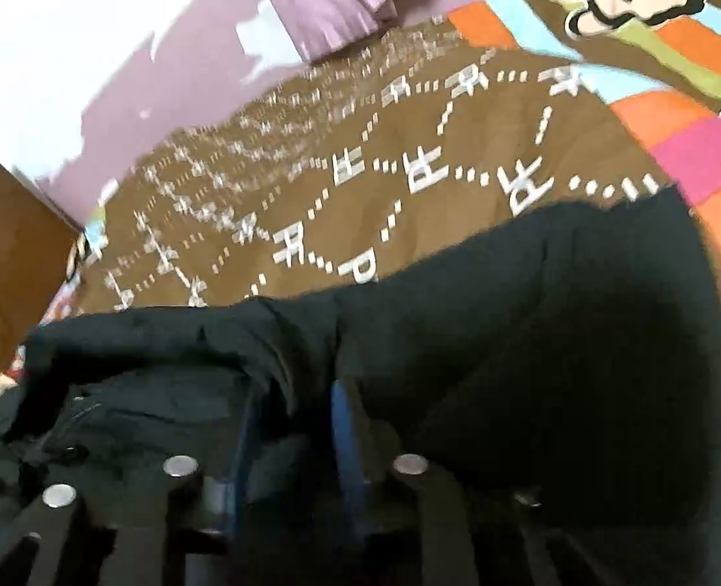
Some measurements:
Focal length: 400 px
Quick one: depth of the point at (151,67)? Answer in a sentence. Answer: The camera is 30.6 inches from the point at (151,67).
Quick one: depth of the point at (487,208)? Answer in a sentence. Answer: The camera is 7.5 inches from the point at (487,208).
Quick one: depth of the point at (67,150)? Answer in a sentence. Answer: The camera is 36.2 inches from the point at (67,150).
Quick one: depth of the point at (255,197)? Answer in a sentence. Answer: The camera is 14.6 inches from the point at (255,197).
Quick one: depth of the point at (195,191)? Answer in a sentence. Answer: The camera is 22.5 inches from the point at (195,191).
Quick one: depth of the point at (20,248)? Answer in a sentence. Answer: The camera is 34.2 inches from the point at (20,248).
